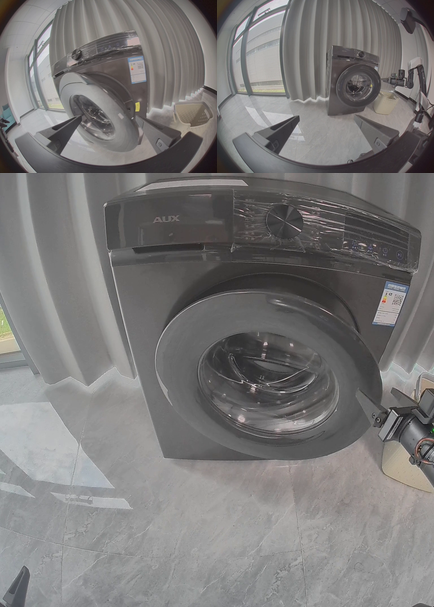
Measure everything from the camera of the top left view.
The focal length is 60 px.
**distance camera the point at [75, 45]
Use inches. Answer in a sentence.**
Looking through the camera, the point at [75, 45] is about 24.4 in away.

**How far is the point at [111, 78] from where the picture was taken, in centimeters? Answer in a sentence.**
The point at [111, 78] lies at roughly 25.3 cm from the camera.

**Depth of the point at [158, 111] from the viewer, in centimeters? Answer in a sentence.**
The estimated depth of the point at [158, 111] from the camera is 67.0 cm.

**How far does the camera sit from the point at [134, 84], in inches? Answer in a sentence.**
The point at [134, 84] lies at roughly 9.4 in from the camera.

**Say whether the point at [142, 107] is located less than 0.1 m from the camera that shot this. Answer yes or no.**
No.

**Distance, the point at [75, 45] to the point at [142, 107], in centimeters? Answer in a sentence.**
The distance from the point at [75, 45] to the point at [142, 107] is 97.1 cm.

